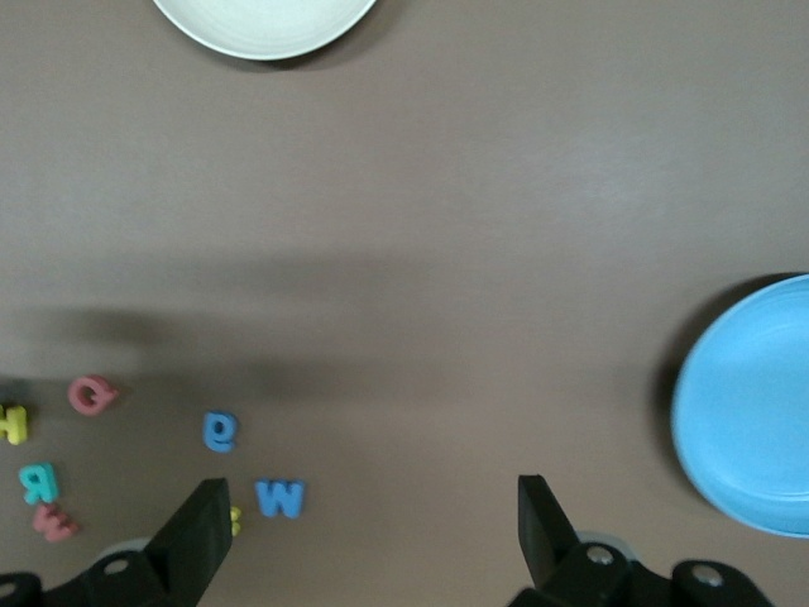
remaining TCP advance to the blue plate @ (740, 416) ... 20 cm
jaw tips to the blue letter @ (276, 493) forward along the gripper's axis ... 23 cm
pre-approach TCP alignment for the blue letter @ (276, 493) ... left: 10 cm, down: 13 cm
required lateral move for the blue plate ... right
